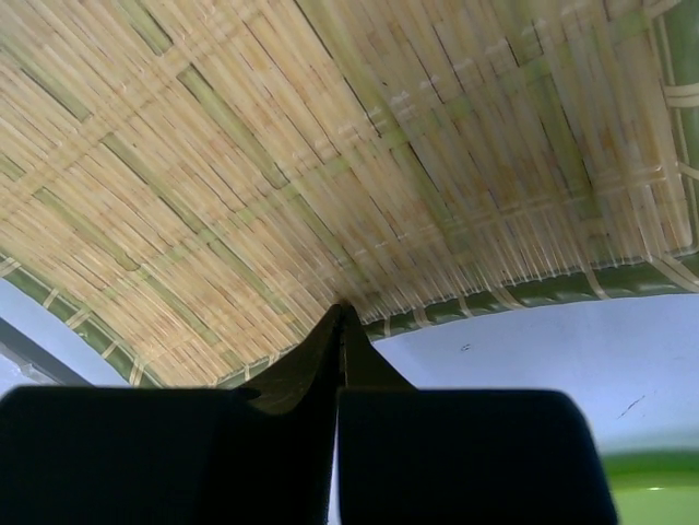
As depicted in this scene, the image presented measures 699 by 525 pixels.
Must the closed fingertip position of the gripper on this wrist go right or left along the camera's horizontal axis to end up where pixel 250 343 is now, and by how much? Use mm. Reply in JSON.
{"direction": "left", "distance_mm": 37}

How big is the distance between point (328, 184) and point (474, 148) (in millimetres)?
41

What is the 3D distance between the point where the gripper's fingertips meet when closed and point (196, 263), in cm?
5.5

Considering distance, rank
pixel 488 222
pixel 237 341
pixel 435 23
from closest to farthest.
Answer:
pixel 435 23 < pixel 488 222 < pixel 237 341

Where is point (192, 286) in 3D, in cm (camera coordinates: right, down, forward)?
(-6.2, 1.0, 15.9)

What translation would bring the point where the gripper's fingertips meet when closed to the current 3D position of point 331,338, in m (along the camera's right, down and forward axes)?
(-0.001, 0.001, -0.037)

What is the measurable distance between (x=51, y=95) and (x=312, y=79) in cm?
7.5

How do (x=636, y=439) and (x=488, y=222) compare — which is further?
(x=636, y=439)

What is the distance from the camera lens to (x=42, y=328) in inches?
7.80

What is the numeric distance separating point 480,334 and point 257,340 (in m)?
0.084

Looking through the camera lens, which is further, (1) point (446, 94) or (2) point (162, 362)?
(2) point (162, 362)

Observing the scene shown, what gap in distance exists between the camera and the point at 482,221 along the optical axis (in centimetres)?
12.0

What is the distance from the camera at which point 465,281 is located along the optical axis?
134 mm

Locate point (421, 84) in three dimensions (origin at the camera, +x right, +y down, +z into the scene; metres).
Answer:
(0.015, -0.041, 0.101)

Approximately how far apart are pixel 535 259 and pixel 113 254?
14.3cm

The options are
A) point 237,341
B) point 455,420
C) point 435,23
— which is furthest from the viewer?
point 237,341

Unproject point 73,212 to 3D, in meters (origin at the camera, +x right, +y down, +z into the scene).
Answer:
(-0.097, -0.016, 0.144)

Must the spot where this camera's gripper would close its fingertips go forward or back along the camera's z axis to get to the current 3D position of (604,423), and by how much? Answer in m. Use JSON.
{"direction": "forward", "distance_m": 0.027}

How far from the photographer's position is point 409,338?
0.524 feet

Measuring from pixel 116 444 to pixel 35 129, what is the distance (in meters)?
0.132

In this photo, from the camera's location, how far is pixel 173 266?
0.507 feet

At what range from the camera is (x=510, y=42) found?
0.091 metres

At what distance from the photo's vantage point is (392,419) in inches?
1.29

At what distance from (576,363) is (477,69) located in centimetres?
11.2

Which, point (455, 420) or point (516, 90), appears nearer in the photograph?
point (455, 420)

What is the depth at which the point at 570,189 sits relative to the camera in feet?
0.360

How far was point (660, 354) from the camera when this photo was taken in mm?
145
